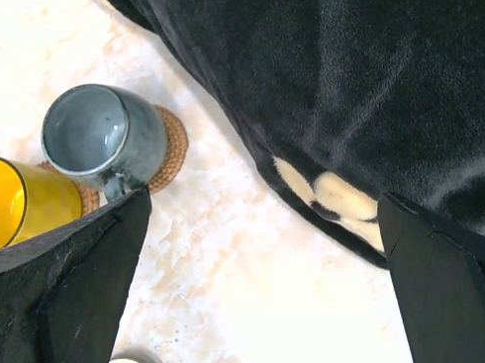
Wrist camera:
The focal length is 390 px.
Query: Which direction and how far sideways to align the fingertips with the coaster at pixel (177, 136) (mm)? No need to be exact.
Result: left: 95
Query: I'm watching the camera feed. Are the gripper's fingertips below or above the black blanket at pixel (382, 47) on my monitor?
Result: below
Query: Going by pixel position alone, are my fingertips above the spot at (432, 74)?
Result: no
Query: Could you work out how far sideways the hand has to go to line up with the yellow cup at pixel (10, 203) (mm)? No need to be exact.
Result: left: 262
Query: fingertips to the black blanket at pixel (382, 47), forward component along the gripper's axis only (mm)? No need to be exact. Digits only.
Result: 49
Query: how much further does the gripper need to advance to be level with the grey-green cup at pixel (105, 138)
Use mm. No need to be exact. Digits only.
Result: 180
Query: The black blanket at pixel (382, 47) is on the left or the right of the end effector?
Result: right
